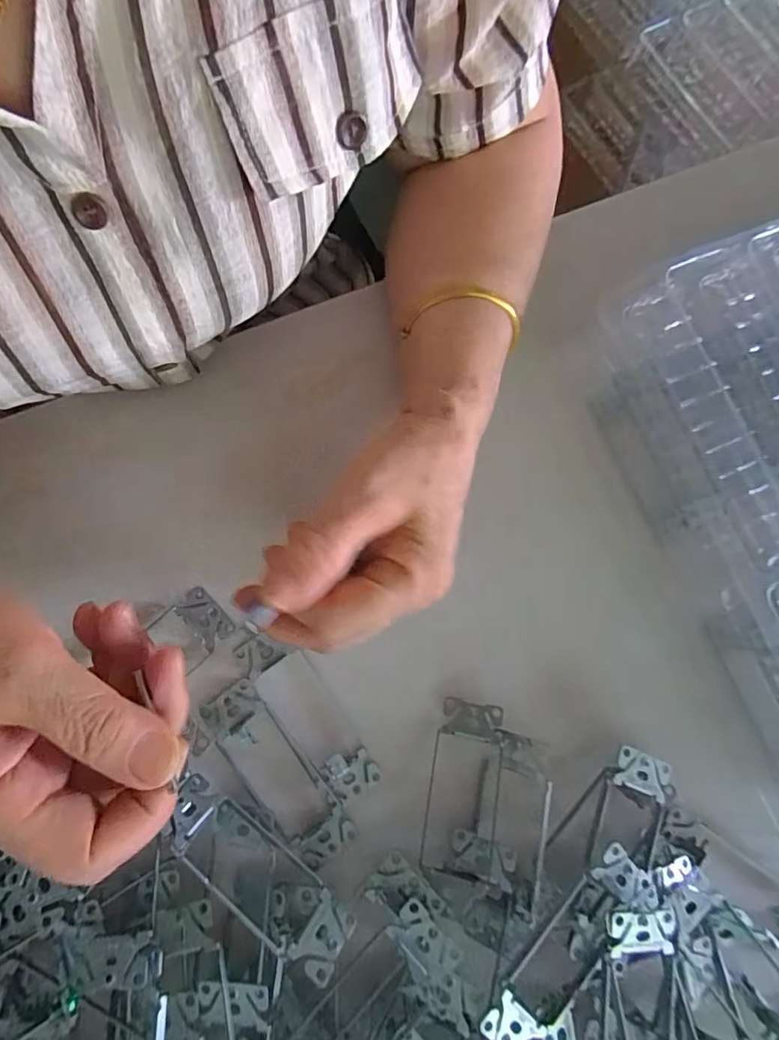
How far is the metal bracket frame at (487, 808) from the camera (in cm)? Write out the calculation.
Edge pixels: (446, 697), (534, 919)
True size: about 12.9 cm
Apparent size = sqrt((534 - 446)^2 + (919 - 697)^2) = 239 px
Focal length: about 530 px
Depth = focal length * true size / apparent size = 530 * 12.9 / 239 = 28.6 cm
